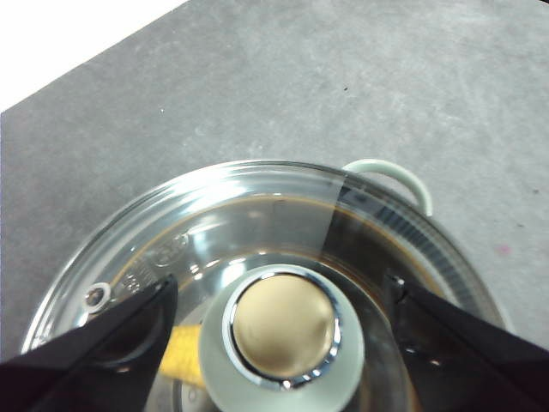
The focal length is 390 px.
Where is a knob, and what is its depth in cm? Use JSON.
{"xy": [283, 321], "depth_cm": 14.9}
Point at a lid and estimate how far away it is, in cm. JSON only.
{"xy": [257, 207], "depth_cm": 26.1}
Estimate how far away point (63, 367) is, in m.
0.075
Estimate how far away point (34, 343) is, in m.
0.193
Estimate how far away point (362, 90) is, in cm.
49.2
